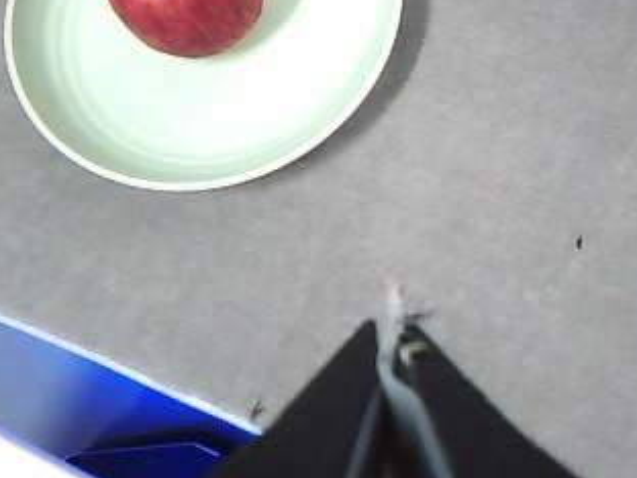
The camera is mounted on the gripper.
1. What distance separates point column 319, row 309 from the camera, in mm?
Point column 319, row 309 sits about 427 mm away.
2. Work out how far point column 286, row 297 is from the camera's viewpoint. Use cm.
It's roughly 43.2 cm from the lens.
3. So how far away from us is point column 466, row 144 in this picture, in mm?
About 436 mm.
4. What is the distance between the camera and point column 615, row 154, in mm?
It's about 421 mm away.
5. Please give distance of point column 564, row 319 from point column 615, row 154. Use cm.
Estimated: 8.3 cm.
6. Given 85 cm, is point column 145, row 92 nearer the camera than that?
yes
